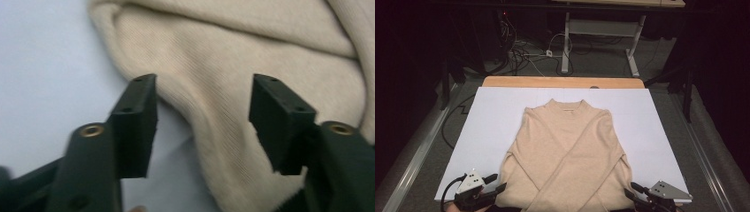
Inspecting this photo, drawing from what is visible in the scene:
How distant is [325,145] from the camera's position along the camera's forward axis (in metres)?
0.067

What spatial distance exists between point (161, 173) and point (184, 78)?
0.054m

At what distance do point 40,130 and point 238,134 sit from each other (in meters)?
0.101

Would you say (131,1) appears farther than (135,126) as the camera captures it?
Yes

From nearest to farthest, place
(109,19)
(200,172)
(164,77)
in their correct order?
(200,172) < (164,77) < (109,19)

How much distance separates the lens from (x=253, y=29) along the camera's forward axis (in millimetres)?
160

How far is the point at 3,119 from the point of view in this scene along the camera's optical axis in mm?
120

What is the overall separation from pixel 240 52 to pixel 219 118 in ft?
0.176

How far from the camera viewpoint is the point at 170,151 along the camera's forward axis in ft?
0.391

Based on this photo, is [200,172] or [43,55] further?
[43,55]

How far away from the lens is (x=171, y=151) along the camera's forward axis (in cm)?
11.9

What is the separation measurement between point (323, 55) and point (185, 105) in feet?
0.371

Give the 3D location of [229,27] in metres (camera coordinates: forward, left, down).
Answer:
(0.161, -0.030, -0.055)

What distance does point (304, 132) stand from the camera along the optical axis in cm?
7.6

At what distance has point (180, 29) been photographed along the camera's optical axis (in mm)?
154

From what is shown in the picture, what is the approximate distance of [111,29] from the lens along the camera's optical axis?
0.475ft

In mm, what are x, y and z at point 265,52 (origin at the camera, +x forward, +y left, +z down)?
(154, -53, -36)

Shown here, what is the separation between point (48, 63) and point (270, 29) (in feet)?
0.483

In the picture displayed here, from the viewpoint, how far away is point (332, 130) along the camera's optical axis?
72 mm

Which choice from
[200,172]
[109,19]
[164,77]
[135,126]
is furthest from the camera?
[109,19]

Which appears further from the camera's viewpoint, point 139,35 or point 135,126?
point 139,35

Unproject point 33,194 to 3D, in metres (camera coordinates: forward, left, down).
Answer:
(0.063, 0.042, 0.024)

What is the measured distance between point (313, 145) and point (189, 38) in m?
0.102
